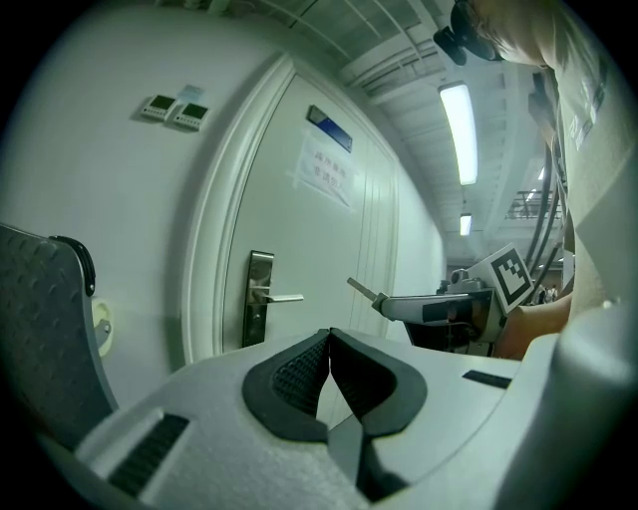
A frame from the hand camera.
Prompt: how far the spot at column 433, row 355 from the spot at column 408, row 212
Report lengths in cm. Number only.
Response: 152.0

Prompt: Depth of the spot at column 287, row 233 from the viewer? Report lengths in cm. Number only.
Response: 49.1

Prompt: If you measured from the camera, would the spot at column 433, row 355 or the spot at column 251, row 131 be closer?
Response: spot at column 433, row 355

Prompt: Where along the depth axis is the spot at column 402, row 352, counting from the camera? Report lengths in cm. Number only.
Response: 6.3

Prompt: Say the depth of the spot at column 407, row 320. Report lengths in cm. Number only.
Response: 15.2

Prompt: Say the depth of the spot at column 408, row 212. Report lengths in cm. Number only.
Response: 128.7

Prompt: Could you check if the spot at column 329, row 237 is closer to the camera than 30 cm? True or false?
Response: False.

